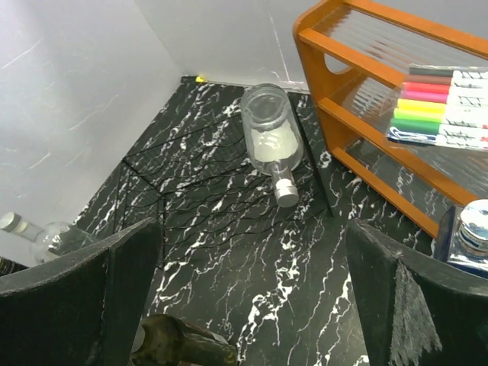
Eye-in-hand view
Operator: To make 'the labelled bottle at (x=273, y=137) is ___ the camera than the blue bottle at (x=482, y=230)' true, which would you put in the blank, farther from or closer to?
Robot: Farther from
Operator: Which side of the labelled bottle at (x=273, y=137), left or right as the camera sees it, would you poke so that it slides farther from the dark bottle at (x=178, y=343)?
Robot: Left
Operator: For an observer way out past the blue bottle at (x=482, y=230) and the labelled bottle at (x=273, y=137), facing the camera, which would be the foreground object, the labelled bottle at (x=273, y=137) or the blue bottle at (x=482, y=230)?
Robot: The labelled bottle
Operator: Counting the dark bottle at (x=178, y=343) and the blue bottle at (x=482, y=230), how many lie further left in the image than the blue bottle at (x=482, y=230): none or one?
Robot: One
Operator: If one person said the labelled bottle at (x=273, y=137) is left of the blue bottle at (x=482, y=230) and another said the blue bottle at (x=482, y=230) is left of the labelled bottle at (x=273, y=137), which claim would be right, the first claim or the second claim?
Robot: The first claim
